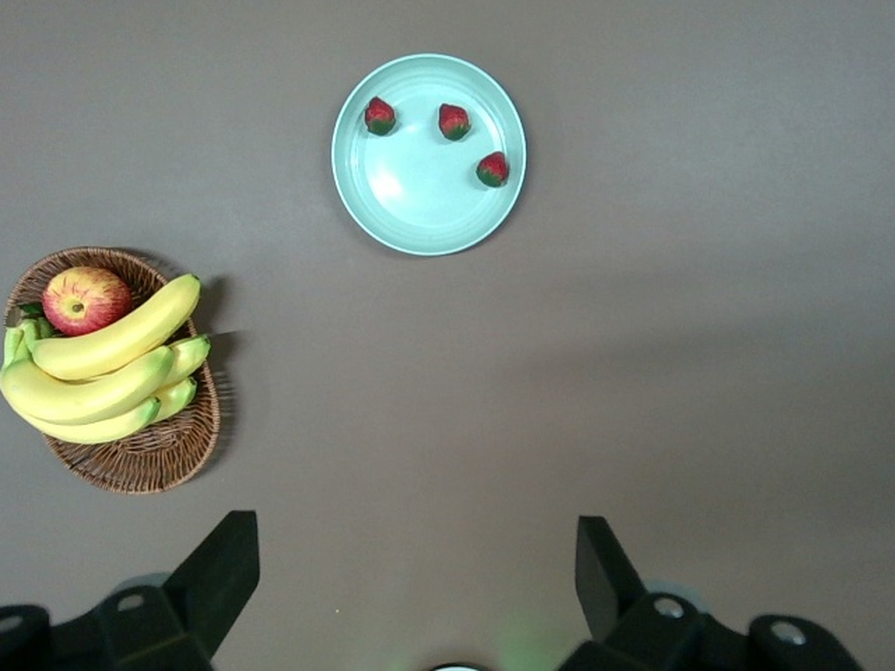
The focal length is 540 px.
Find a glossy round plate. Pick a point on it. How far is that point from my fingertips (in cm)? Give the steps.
Where the fingertips would meet: at (417, 546), depth ~ 16.4 cm
Glossy round plate: at (409, 185), depth ~ 57.8 cm
Forward = object depth - fingertip depth = 57.8 - 16.4 = 41.4 cm
Right of the fingertips ~ -3.5 cm
Down from the fingertips ~ -22.9 cm
Straight-line distance = sqrt(forward**2 + right**2 + down**2) = sqrt(41.4**2 + (-3.5)**2 + (-22.9)**2) = 47.4 cm
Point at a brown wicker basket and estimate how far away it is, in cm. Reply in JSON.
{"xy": [162, 455], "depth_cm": 62.5}
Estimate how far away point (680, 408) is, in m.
0.631
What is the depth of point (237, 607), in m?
0.138
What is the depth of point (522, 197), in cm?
58.5
